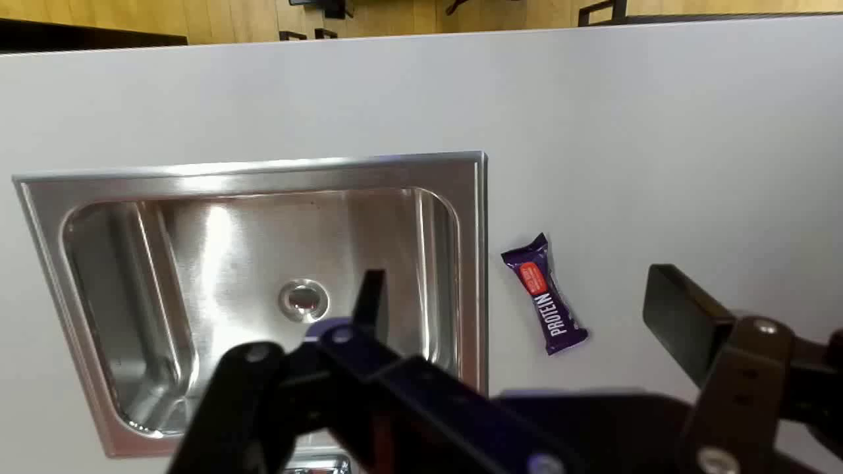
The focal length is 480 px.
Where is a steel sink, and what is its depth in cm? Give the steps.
Pixel: (471, 263)
Endpoints: (59, 317), (487, 292)
Size in pixels = √((487 − 59)² + (317 − 292)²) = 429 px
Real size ≈ 49.1 cm
Depth = focal length × real size ÷ size in pixels = 480 × 49.1 ÷ 429 = 54.9 cm
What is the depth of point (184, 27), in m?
1.492
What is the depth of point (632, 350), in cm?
56.6
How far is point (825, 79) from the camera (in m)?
0.469
